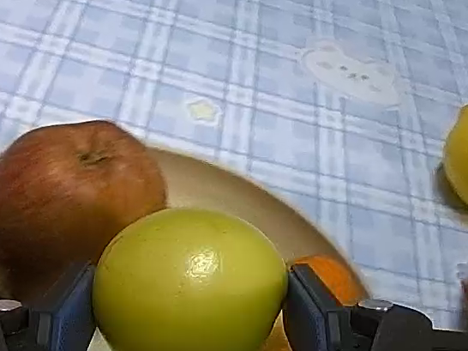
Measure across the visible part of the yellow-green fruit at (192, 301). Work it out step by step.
True span ≈ 4.1 cm
Endpoints: (98, 262), (270, 334)
Span in pixels = √((270 - 98)² + (334 - 262)²) = 186 px
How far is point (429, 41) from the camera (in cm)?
42.5
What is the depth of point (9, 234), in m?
0.193
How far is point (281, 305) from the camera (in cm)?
13.9
